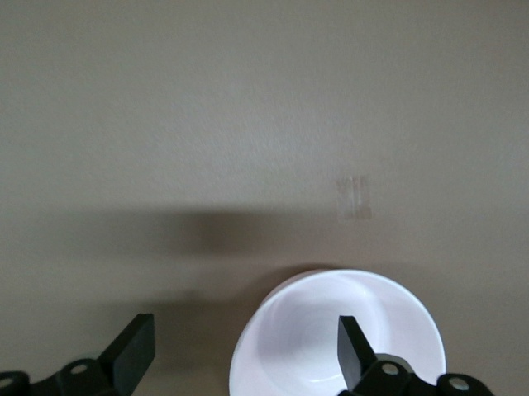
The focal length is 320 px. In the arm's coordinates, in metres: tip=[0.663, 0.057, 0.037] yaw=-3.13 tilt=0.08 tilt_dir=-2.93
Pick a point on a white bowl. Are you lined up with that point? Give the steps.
White bowl: at (285, 355)
Going straight down, the gripper lands at: (245, 290)
Error right in the picture ≈ 0.025 m
Error up in the picture ≈ -0.045 m
Picture right, in the arm's axes = (cos(yaw), sin(yaw)) = (cos(-3.13), sin(-3.13)) = (-1.000, -0.012)
Picture up, in the arm's axes = (-sin(yaw), cos(yaw)) = (0.012, -1.000)
Move = error right × picture right + error up × picture up = 0.025 × (-1.000, -0.012) + (-0.045) × (0.012, -1.000) = (-0.026, 0.045) m
Goal = tip + move = (0.663, 0.057) + (-0.026, 0.045) = (0.637, 0.102) m
Length of the move = √((-0.026)² + 0.045²) = 0.052 m
Lined up (within 0.02 m)? 0.052 ≥ 0.02, so no
